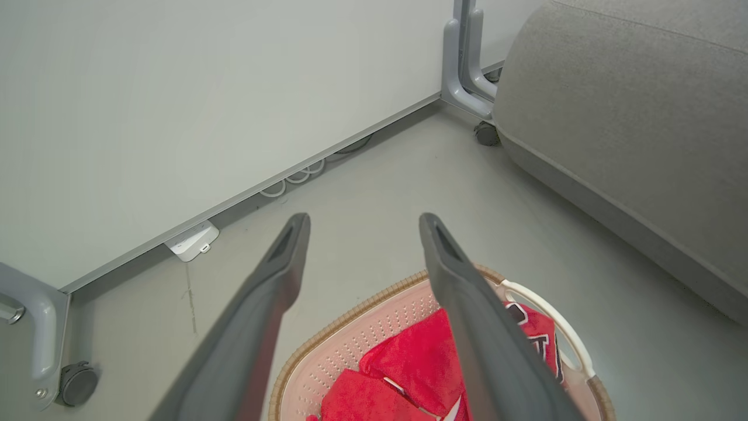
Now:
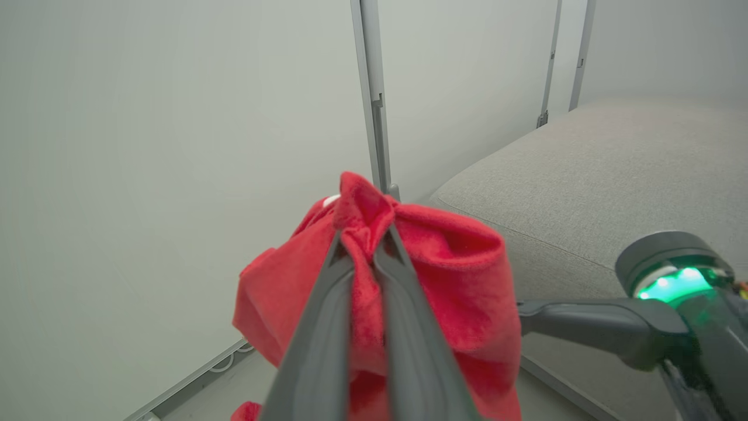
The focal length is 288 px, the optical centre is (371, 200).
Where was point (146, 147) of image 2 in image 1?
out of view
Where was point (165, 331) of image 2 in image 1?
[216, 141]
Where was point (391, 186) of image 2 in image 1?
[475, 11]
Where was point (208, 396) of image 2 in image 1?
[263, 217]
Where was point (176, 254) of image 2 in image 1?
[218, 47]
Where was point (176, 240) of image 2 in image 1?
[217, 27]
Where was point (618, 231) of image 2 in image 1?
out of view
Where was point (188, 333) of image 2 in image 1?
[240, 149]
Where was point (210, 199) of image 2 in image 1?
out of view
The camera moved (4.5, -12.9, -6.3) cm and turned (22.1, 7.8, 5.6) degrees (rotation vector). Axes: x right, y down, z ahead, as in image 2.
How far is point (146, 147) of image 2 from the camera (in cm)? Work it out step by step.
Match in image 1: out of view, so can't triangulate
Depth by eye ≈ 42.7 cm
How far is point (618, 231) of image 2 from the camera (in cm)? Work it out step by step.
Match in image 1: out of view, so can't triangulate
Depth by eye ≈ 37.6 cm
